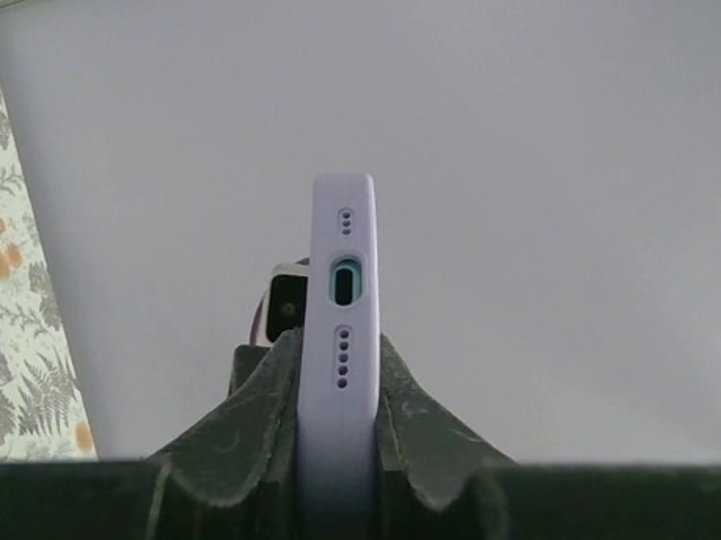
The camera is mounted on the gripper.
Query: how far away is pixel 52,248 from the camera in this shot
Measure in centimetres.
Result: I'd say 88.7 cm.
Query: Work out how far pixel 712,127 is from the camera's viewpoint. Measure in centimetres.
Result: 85.1 cm.
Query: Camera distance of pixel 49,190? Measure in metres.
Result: Somewhere near 0.889 m.
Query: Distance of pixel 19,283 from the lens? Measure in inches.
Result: Its depth is about 30.7 in.
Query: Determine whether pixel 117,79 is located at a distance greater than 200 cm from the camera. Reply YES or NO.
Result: NO
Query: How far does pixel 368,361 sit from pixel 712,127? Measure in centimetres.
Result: My estimate is 89.0 cm.
